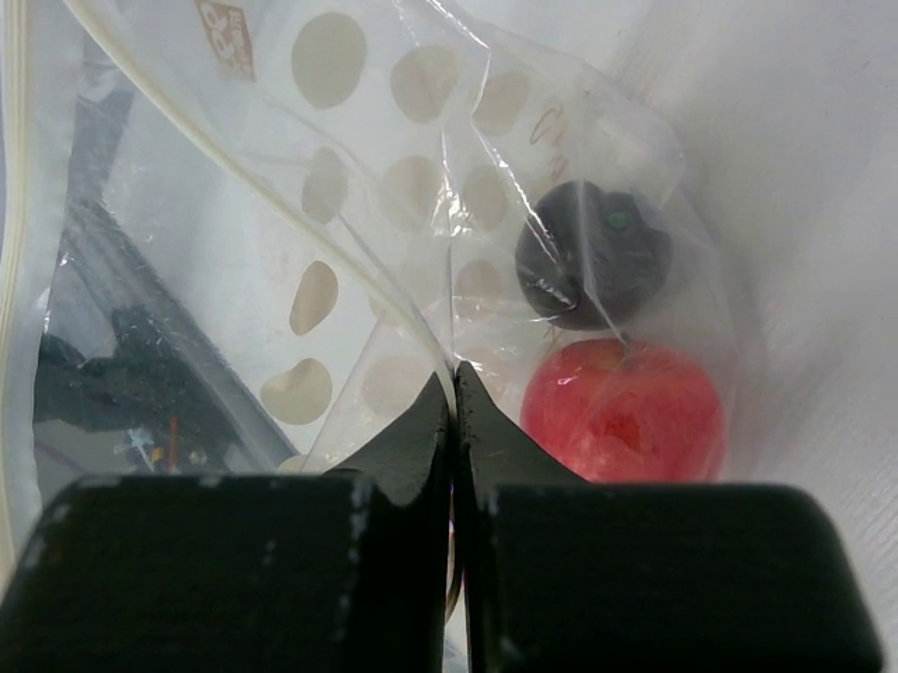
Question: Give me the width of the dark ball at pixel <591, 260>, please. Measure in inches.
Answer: 3.8 inches.

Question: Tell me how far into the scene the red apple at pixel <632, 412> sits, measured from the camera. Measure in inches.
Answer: 13.0 inches.

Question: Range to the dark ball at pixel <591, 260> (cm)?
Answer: 36.9 centimetres.

